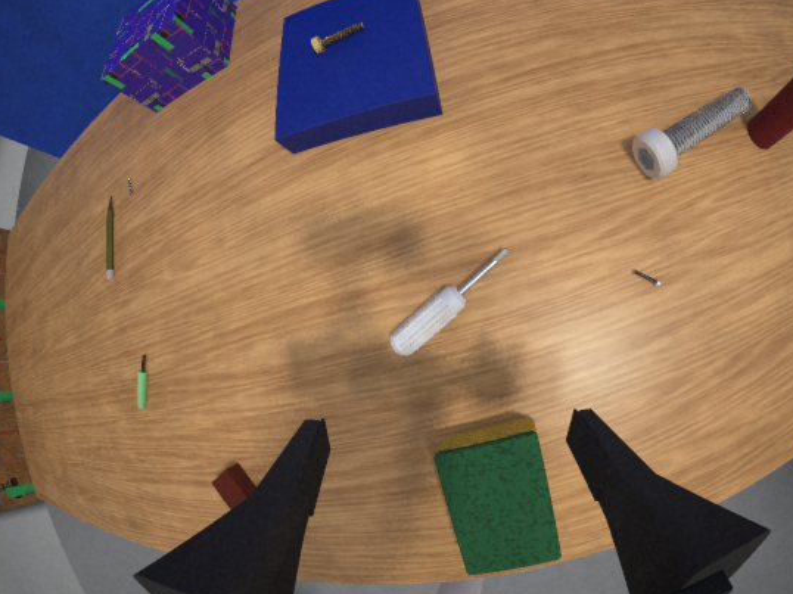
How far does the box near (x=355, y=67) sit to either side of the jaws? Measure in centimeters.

Best guess: 5.4 cm to the left.

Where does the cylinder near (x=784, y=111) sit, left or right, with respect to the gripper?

Right, as far as I can tell.

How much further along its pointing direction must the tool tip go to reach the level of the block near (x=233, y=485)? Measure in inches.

Around 3.7 in to go.

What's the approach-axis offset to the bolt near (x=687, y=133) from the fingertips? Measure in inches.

Something like 4.5 in.

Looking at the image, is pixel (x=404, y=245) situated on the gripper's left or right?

Left for pixel (x=404, y=245).

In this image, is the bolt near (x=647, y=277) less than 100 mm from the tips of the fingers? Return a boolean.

false

